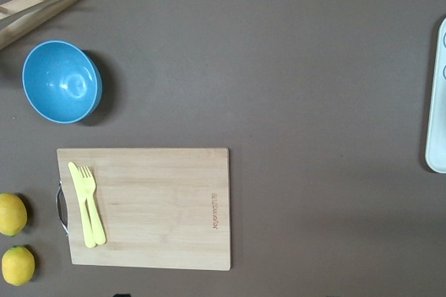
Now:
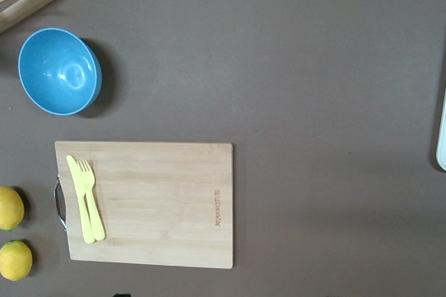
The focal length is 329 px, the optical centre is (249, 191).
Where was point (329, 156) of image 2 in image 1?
[321, 159]
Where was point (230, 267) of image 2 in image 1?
[227, 268]
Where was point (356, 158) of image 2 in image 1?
[347, 160]
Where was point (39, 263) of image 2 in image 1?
[41, 268]
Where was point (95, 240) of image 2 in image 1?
[96, 245]
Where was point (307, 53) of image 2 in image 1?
[299, 60]
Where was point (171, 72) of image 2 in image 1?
[168, 81]
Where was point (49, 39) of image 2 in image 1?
[52, 51]
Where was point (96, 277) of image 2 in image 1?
[97, 281]
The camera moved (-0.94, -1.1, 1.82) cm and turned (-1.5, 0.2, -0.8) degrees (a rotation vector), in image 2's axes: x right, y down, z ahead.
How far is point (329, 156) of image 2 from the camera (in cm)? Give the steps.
Same point in image 1: (321, 159)
Lens distortion: small
Without the rotation = (321, 159) rotated by (1.5, -0.2, 0.8) degrees = (321, 151)
Shift in x = 321 - 329 = -8 px, too small to triangulate
Estimated depth ≈ 57.6 cm
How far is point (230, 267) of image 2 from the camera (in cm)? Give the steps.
Same point in image 1: (227, 268)
Lens distortion: small
Without the rotation = (227, 268) rotated by (1.5, -0.2, 0.8) degrees = (225, 259)
Shift in y = 259 - 267 = -8 px, too small to triangulate
Estimated depth ≈ 62.8 cm
